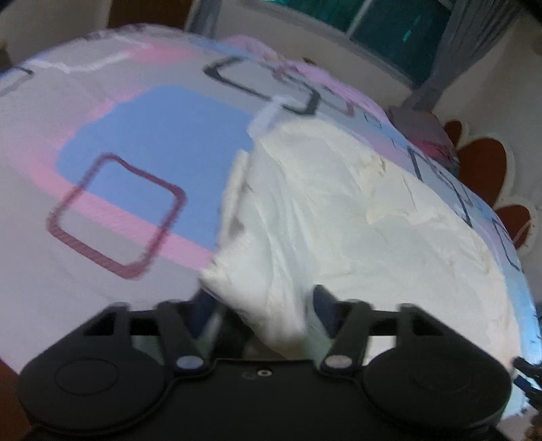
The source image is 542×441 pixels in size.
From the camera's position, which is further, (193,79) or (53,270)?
(193,79)

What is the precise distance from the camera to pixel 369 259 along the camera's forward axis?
211mm

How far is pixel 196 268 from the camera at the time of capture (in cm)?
19.4

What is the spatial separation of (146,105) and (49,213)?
0.21 m

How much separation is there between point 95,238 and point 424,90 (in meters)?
2.33

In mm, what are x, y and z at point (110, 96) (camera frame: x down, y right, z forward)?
(-191, -223, 273)

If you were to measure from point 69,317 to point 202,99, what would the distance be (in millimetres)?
358

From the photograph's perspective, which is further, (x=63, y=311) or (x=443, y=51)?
(x=443, y=51)

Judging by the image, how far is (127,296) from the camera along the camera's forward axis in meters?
0.16

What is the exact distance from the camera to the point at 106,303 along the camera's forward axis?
14.7 centimetres

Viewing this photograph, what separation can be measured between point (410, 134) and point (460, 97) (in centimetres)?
93.3

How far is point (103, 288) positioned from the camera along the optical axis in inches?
5.97

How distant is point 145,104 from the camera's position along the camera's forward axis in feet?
0.96

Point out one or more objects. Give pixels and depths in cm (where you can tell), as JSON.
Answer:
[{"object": "cream puffy jacket", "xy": [356, 221]}, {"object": "patterned bed", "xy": [152, 136], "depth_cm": 26.3}]

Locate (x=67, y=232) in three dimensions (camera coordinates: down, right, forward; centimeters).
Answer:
(0.2, -16.3, 15.9)

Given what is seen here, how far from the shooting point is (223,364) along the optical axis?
60 millimetres

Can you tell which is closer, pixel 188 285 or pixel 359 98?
pixel 188 285

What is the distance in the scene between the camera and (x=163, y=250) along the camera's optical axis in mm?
191
